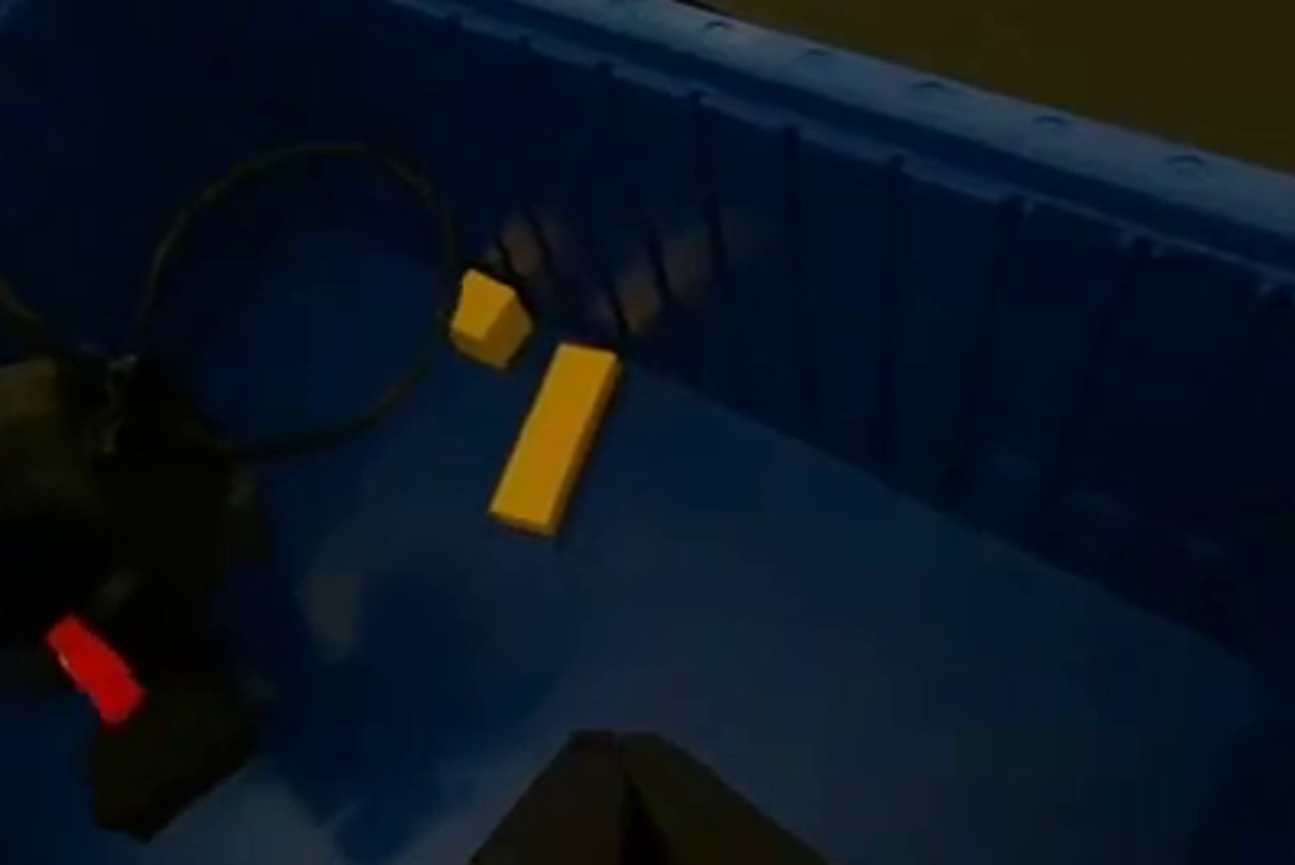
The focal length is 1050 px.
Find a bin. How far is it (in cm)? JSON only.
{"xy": [1050, 555], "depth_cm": 39.2}
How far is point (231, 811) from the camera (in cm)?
47.4
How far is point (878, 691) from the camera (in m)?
0.406
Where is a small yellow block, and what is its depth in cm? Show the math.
Location: (584, 374)
Opposite edges: (520, 526), (591, 349)
Apparent size = sqrt((591 - 520)^2 + (526 - 349)^2) = 191 px
Actual size ≈ 8.8 cm
Depth = focal length * actual size / apparent size = 1050 * 8.8 / 191 = 48.4 cm
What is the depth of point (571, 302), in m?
0.465
